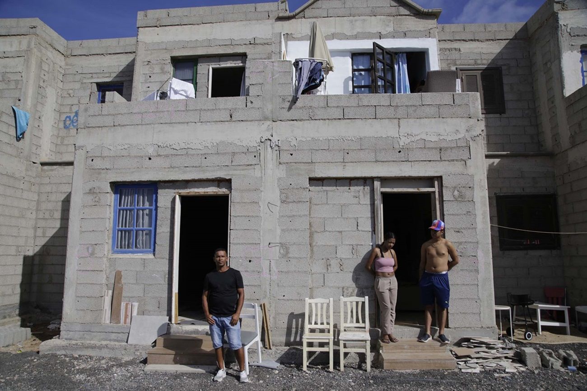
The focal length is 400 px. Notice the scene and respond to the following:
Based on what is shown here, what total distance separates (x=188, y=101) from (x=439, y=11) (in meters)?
7.29

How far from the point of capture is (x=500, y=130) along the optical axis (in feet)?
34.1

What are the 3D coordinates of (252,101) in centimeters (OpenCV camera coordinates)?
(-74, -170, 723)

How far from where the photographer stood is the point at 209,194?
7.08m

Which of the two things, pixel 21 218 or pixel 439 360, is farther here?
pixel 21 218

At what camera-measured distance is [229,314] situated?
552cm

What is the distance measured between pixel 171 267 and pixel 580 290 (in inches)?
340

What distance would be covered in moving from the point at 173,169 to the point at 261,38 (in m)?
5.48

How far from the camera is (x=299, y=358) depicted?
6336mm

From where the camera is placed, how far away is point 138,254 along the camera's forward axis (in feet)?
23.5

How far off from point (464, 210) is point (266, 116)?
374cm

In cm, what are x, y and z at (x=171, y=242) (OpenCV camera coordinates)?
(-214, 83, 702)

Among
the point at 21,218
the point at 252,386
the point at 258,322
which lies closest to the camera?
the point at 252,386

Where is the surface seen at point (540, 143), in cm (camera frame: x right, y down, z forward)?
(625, -131, 1015)

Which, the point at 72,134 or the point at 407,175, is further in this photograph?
the point at 72,134

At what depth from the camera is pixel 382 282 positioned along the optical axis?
636 centimetres

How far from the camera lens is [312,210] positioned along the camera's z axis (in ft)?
22.6

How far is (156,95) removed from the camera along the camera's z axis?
28.7 ft

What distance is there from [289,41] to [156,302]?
7502mm

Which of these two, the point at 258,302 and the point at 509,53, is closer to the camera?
the point at 258,302

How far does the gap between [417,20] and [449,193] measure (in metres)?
6.14

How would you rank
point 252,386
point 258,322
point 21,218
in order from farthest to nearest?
point 21,218 → point 258,322 → point 252,386

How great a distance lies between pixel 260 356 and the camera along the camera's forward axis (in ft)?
19.9
